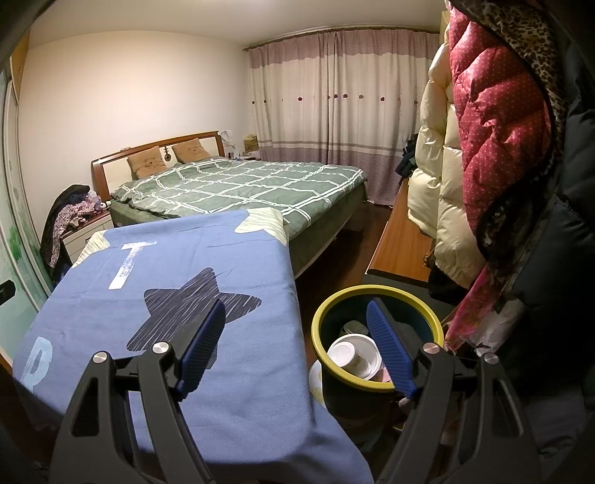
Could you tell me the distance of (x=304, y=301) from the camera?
4.892 ft

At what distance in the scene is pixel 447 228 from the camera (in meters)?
0.303

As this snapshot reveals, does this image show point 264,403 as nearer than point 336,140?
Yes

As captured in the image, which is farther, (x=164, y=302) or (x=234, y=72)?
(x=234, y=72)

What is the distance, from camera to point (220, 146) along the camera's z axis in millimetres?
3017

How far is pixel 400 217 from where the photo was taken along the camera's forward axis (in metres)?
1.079

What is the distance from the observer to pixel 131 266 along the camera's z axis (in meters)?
0.424

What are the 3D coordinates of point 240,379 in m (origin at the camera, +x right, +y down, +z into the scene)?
(-0.064, 0.157, 0.226)

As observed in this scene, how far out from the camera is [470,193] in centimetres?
22.1

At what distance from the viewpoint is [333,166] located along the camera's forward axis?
220.2 centimetres

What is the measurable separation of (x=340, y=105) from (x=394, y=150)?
0.930 meters

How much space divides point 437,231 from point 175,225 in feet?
2.046

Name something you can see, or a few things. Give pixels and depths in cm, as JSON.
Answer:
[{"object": "yellow-rimmed bin", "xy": [376, 290], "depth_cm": 43.3}, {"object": "white cup", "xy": [355, 356], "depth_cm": 30.4}]

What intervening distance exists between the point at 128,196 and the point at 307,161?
2383 mm

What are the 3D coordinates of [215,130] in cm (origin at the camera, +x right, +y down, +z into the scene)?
(-116.7, -165.4, 290.8)

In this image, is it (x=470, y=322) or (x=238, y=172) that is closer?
(x=470, y=322)

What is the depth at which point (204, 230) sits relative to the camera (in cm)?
55.7

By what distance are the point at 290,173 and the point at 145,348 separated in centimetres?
189.7
